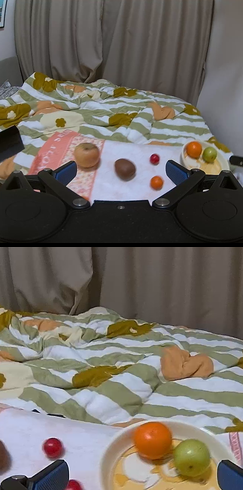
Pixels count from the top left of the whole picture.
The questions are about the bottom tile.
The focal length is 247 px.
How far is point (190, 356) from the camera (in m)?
0.993
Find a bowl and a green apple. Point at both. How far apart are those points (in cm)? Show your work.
Bowl: pixel (112, 462), depth ≈ 35.0 cm
Green apple: pixel (192, 458), depth ≈ 32.2 cm
Difference across the image ≈ 11.2 cm
Depth difference = 35.0 - 32.2 = 2.8 cm
Distance = √(difference across the image² + depth difference²) = √(11.2² + 2.8²) = 11.5 cm
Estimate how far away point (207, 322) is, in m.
1.372
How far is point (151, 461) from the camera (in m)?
0.365
